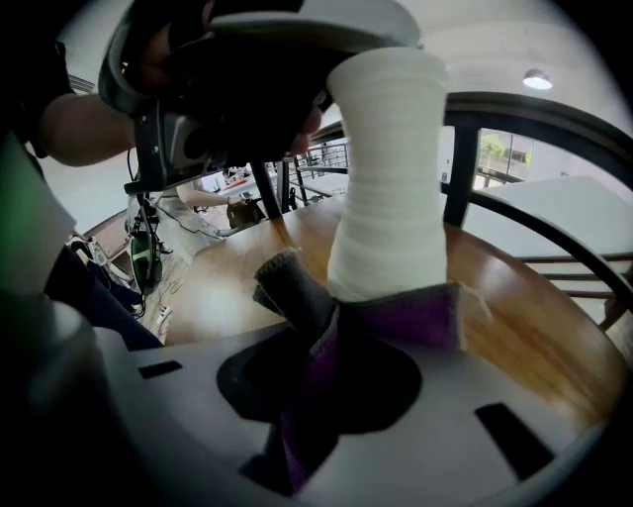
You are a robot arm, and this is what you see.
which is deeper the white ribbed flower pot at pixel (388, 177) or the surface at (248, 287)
surface at (248, 287)

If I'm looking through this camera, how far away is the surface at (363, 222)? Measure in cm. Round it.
7

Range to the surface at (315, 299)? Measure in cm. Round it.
9

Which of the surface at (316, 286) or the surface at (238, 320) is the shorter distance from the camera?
surface at (316, 286)

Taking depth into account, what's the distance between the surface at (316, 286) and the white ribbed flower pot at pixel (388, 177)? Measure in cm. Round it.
7

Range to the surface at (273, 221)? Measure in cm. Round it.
46

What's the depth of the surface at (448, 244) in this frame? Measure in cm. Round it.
23

